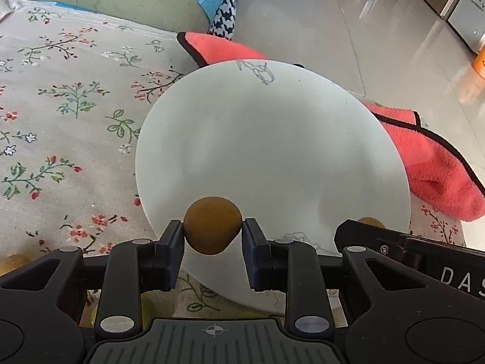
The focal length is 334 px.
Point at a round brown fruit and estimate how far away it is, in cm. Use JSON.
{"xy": [212, 225], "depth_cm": 13.9}
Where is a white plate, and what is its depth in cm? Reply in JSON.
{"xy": [273, 151], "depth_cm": 24.6}
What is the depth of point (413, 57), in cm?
137.5
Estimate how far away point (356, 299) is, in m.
0.077
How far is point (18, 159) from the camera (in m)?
0.198
